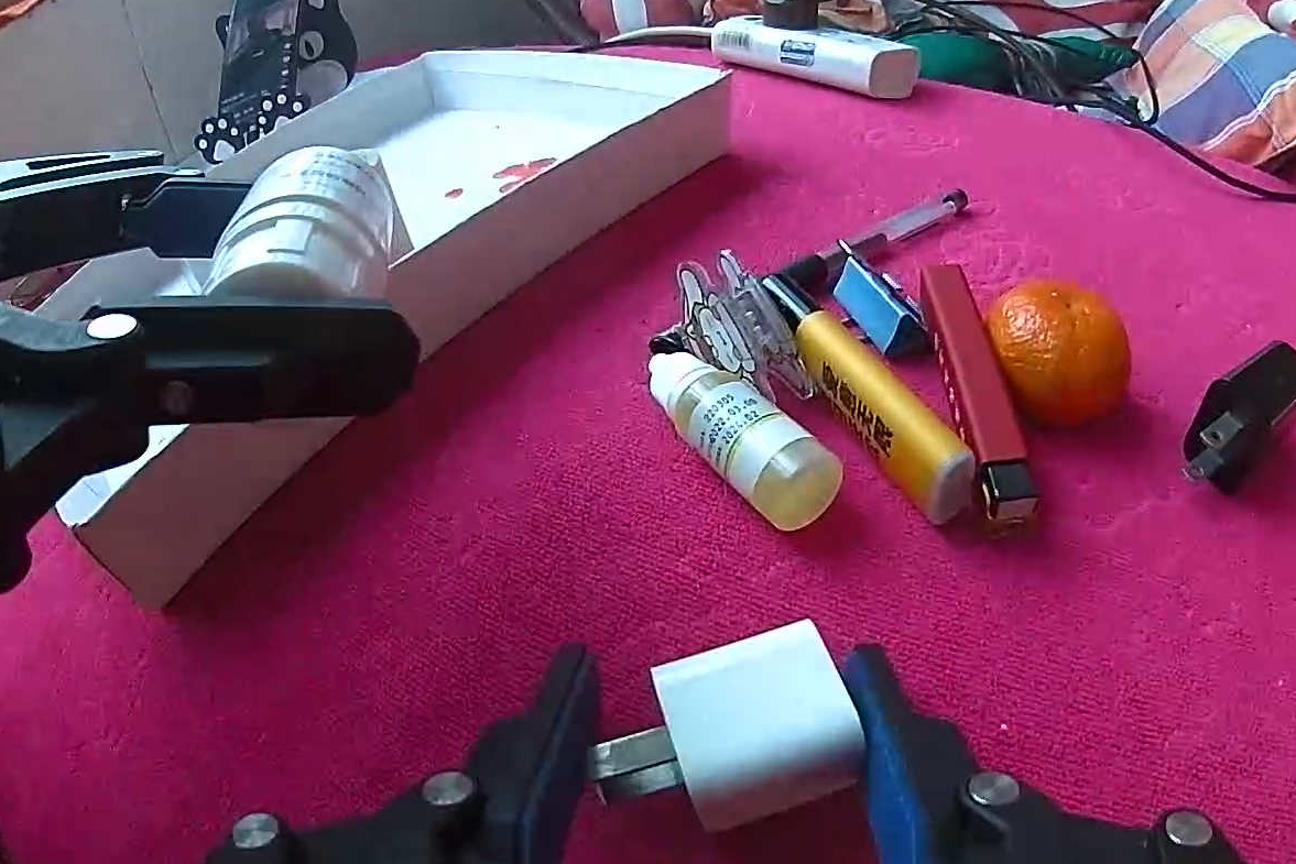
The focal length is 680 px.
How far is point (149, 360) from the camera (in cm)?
6.3
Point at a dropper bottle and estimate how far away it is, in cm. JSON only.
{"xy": [747, 441], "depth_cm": 14.5}
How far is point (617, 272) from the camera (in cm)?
22.4
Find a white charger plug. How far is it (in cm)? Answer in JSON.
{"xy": [759, 724], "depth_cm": 9.9}
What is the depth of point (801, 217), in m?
0.242
